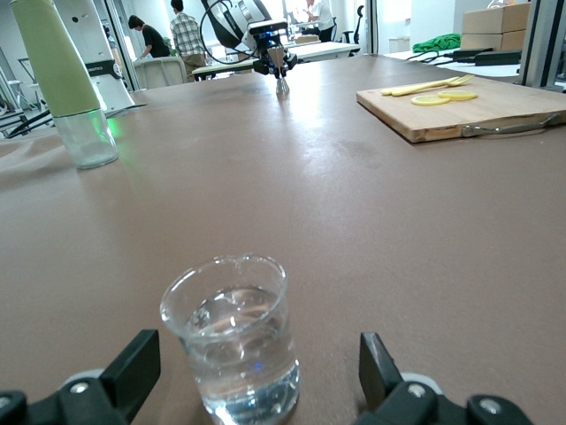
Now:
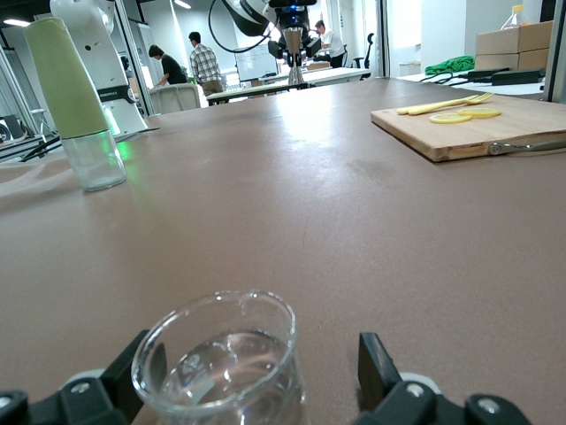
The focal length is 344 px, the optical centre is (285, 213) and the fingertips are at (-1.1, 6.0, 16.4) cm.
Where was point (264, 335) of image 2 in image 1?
[259, 289]
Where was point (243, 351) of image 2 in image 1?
[240, 305]
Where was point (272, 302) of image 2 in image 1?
[265, 262]
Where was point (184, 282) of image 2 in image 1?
[184, 252]
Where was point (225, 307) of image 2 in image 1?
[223, 270]
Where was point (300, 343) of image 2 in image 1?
[287, 300]
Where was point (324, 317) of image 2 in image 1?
[307, 279]
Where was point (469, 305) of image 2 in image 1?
[428, 267]
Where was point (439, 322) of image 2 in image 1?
[402, 282]
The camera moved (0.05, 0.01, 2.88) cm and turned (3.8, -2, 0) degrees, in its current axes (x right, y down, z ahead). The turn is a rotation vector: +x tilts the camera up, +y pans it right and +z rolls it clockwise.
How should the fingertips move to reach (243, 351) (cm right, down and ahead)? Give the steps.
Same point in image 1: (240, 305)
Lens distortion: small, but the parallax is too slight for a reliable depth
Depth by eye ≈ 16.3 cm
Right of the camera = (x - centre x) × depth / focal length = (243 - 285) × 16.3 / 344 = -2.0 cm
Down from the camera = (y - centre y) × depth / focal length = (351 - 213) × 16.3 / 344 = 6.5 cm
Offset = (right, down, depth) - fingertips = (-2.0, 6.5, 16.3) - (-1.1, 6.0, 16.4) = (-0.9, 0.5, -0.1) cm
Between the fingers? yes
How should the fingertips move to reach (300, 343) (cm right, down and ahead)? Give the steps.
Same point in image 1: (287, 300)
Lens distortion: small
With the camera's turn undone = (287, 300) rotated by (-3.8, 2, 0) degrees = (299, 325)
Shift in y = 325 - 343 = -18 px
Pixels from centre = 325 - 213 = 112 px
Depth = (focal length × move down - pixels from centre × move ahead) / shift = (344 × 0.01 - 112 × 2.88) / (-18) = (3.44 - 322.56) / (-18) = -319.12 / (-18) = 17.7 cm
Right of the camera = (x - centre x) × depth / focal length = (300 - 285) × 17.7 / 344 = 0.8 cm
Down from the camera = (y - centre y) × depth / focal length = (343 - 213) × 17.7 / 344 = 6.7 cm
Offset = (right, down, depth) - fingertips = (0.8, 6.7, 17.7) - (-1.1, 6.0, 16.4) = (1.9, 0.7, 1.3) cm
Between the fingers? maybe
